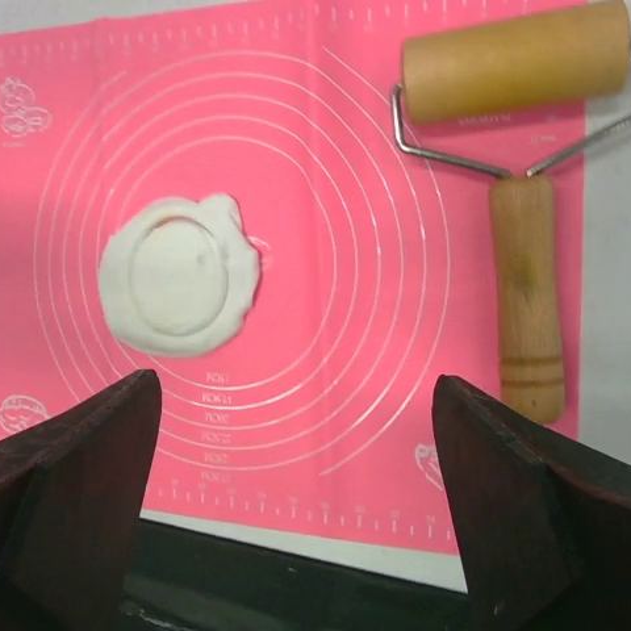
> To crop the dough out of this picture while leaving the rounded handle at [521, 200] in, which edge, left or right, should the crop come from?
left
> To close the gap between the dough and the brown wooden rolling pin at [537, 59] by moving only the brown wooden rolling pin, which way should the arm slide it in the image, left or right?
left
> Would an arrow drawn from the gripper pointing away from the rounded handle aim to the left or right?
left
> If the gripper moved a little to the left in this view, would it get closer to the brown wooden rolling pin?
no
